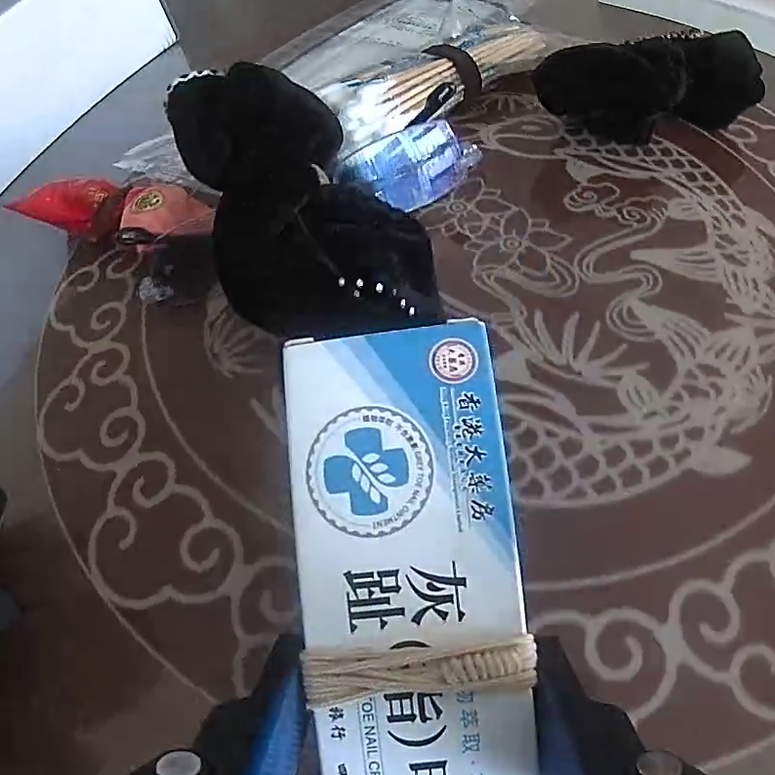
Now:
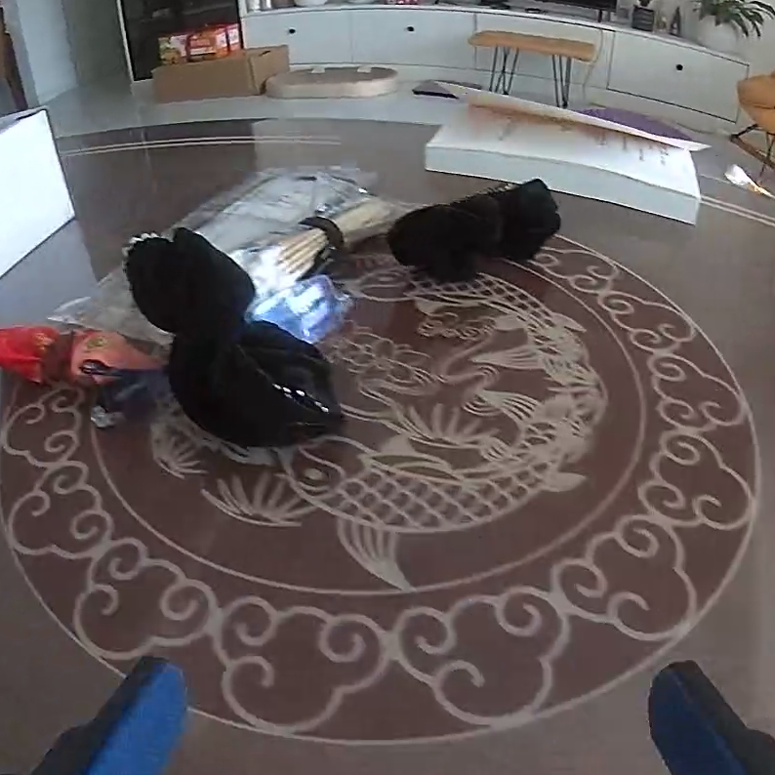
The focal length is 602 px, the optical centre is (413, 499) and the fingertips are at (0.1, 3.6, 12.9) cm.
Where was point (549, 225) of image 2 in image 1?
[748, 91]
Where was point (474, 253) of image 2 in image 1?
[649, 111]
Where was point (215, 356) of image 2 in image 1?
[267, 226]
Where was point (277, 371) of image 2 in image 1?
[347, 255]
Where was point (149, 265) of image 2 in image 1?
[194, 109]
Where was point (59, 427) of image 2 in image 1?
[109, 297]
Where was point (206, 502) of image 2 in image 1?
[254, 415]
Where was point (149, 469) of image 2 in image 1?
[197, 363]
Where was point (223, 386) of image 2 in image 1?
[272, 266]
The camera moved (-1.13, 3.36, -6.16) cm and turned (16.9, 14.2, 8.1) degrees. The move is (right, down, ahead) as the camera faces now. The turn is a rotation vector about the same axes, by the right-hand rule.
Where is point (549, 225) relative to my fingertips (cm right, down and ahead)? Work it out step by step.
In image 1: (748, 91)
Lens distortion: too large to triangulate
Estimated depth ≈ 30.3 cm
Right of the camera ≈ 7.5 cm
Down from the camera ≈ -15.1 cm
Offset = (right, down, depth) - fingertips = (7.5, -15.1, 30.3) - (0.1, 3.6, 12.9) = (7.4, -18.7, 17.4) cm
Between the fingers? no
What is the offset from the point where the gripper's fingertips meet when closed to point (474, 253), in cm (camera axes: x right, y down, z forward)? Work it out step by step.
In image 1: (649, 111)
Lens distortion: too large to triangulate
Estimated depth ≈ 28.9 cm
Right of the camera ≈ 3.2 cm
Down from the camera ≈ -12.6 cm
Offset = (right, down, depth) - fingertips = (3.2, -12.6, 28.9) - (0.1, 3.6, 12.9) = (3.1, -16.2, 16.0) cm
Between the fingers? no
